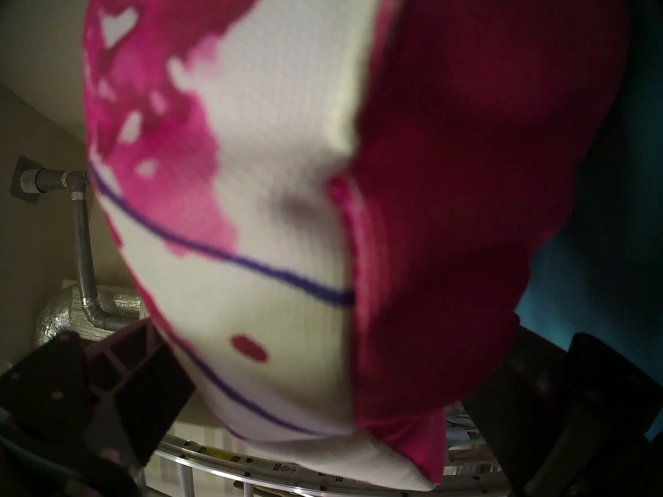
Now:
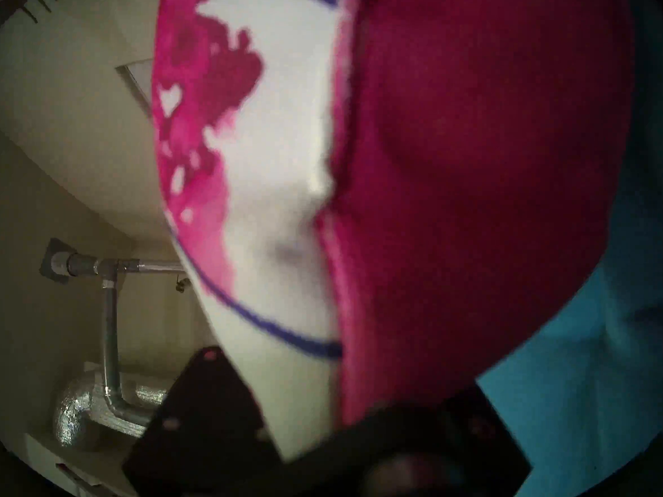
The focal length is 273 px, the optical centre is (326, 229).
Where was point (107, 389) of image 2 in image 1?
[85, 301]
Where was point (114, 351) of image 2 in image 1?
[89, 262]
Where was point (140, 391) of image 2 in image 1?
[118, 300]
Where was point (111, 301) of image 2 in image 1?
[82, 212]
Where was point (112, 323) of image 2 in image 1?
[84, 234]
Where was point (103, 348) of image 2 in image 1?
[78, 260]
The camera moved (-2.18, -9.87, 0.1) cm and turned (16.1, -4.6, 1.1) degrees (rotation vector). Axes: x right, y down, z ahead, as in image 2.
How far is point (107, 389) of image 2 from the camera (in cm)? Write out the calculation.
Same point in image 1: (85, 301)
Lens distortion: too large to triangulate
Depth by eye ≈ 129.7 cm
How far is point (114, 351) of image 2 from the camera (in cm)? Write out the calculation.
Same point in image 1: (89, 262)
Lens distortion: too large to triangulate
Depth by eye ≈ 142.0 cm
